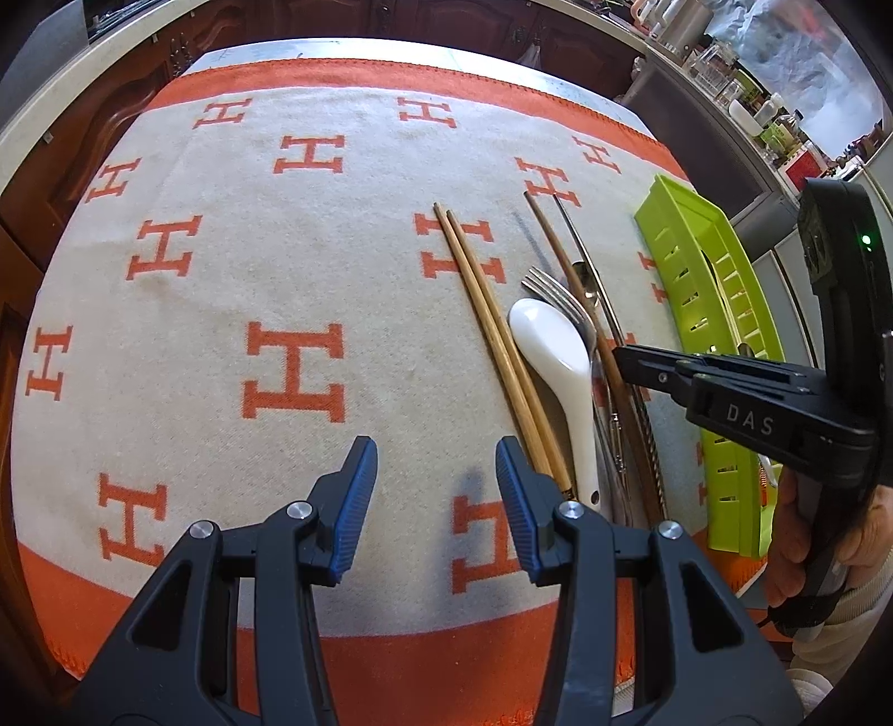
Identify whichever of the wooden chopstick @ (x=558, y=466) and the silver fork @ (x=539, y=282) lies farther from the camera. The silver fork
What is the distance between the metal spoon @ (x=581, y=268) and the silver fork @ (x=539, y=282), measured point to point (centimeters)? About 3.0 centimetres
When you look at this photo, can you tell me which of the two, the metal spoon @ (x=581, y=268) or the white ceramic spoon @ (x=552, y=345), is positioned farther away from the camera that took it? The metal spoon
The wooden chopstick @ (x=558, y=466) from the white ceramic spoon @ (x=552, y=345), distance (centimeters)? About 5.7 centimetres
